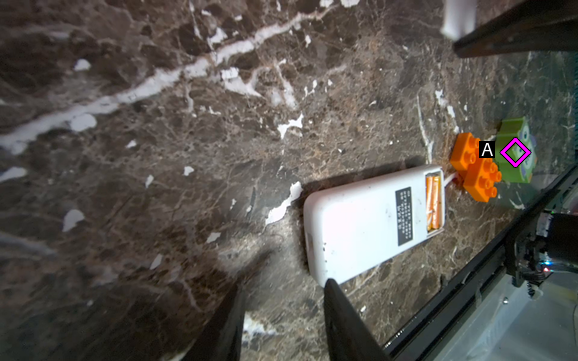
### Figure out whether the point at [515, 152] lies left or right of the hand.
Right

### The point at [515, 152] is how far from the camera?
8.9 inches

